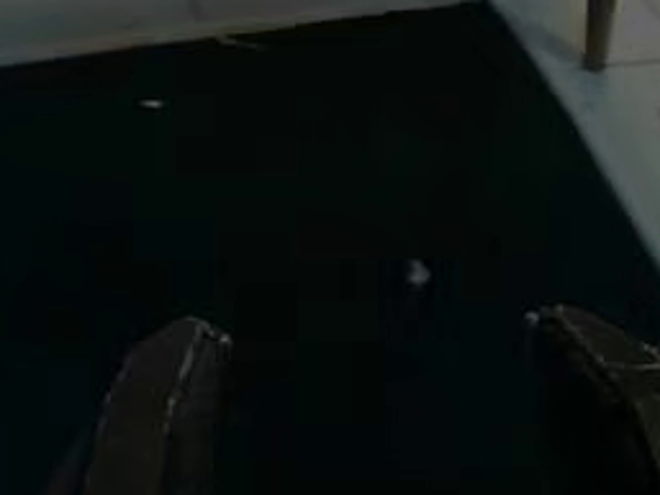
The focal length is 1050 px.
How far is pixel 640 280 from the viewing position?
1.06 meters

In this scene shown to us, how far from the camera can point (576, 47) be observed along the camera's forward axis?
4.199ft

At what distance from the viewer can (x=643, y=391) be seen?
8.9cm

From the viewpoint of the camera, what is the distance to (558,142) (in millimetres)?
1173

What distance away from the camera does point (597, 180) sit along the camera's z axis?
3.742 ft

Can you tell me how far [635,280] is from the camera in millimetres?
1060

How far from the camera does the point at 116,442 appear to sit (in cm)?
8.5
